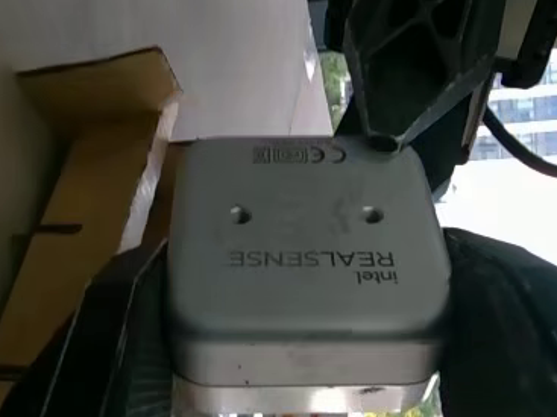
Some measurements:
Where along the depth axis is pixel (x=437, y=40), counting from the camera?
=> about 11.2 centimetres
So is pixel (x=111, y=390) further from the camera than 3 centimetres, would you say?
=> yes
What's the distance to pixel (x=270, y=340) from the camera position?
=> about 8.3 centimetres
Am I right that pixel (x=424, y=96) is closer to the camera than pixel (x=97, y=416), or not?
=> no
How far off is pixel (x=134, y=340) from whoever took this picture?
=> about 7.1 centimetres
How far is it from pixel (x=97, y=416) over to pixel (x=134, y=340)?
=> about 1.3 centimetres
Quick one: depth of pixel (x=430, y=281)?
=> about 8.7 centimetres
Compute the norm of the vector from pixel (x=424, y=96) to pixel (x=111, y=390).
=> about 7.3 centimetres
